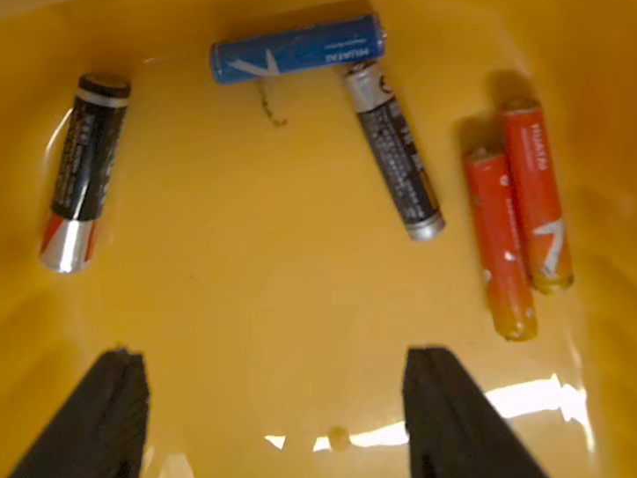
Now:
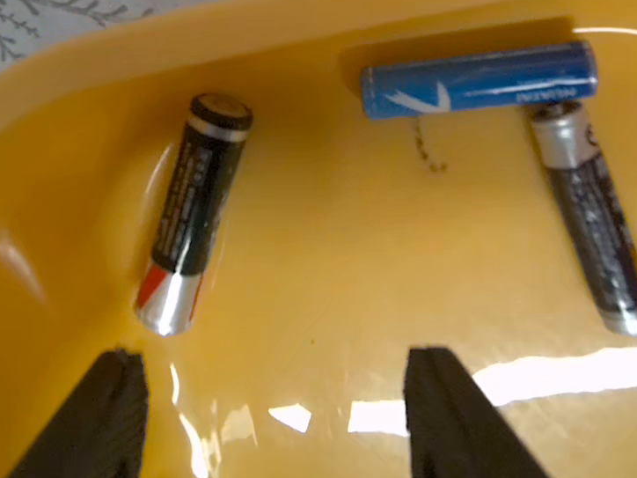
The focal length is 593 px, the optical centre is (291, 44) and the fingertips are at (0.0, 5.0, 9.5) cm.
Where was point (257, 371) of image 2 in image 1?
[147, 302]
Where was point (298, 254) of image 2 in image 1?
[174, 200]
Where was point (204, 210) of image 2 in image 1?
[92, 165]
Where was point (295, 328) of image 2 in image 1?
[176, 264]
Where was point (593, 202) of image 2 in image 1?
[387, 136]
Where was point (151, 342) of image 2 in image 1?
[59, 287]
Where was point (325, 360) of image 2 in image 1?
[203, 290]
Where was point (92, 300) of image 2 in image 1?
[3, 248]
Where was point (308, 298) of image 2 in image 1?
[185, 237]
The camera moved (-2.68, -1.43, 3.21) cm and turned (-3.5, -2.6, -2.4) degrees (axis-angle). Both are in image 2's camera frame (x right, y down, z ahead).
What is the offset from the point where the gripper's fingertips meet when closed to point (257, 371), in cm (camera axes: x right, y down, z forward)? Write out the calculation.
Match in image 1: (147, 302)
Lens distortion: small
Corrected for the turn = (147, 302) rotated by (3.5, 2.6, 2.4) degrees = (169, 252)
Shift in y = 252 − 371 = -119 px
Pixels from centre = 252 − 44 = 208 px
Depth = (focal length × move down − pixels from centre × move ahead) ÷ shift = (593 × (-1.43) − 208 × 3.21) ÷ (-119) = (-847.99 − 667.68) ÷ (-119) = -1515.67 ÷ (-119) = 12.7 cm
Right of the camera ≈ -0.7 cm
Down from the camera ≈ 6.5 cm
Offset = (right, down, depth) − fingertips = (-0.7, 6.5, 12.7) − (0.0, 5.0, 9.5) = (-0.7, 1.5, 3.2) cm
If I closed now, would that point be between the fingertips? no
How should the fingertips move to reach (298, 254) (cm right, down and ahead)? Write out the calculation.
Match in image 1: (174, 200)
Lens distortion: small
Corrected for the turn = (174, 200) rotated by (3.5, 2.6, 2.4) degrees = (198, 156)
Shift in x = 198 − 298 = -100 px
Pixels from centre = 198 − 291 = -93 px
Depth = (focal length × move right − pixels from centre × move ahead) ÷ shift = (593 × (-2.68) − (-93) × 3.21) ÷ (-100) = (-1589.24 − (-298.53)) ÷ (-100) = -1290.71 ÷ (-100) = 12.9 cm
Right of the camera ≈ 0.2 cm
Down from the camera ≈ 4.3 cm
Offset = (right, down, depth) − fingertips = (0.2, 4.3, 12.9) − (0.0, 5.0, 9.5) = (0.2, -0.7, 3.4) cm
If I closed now, would that point be between the fingertips? no
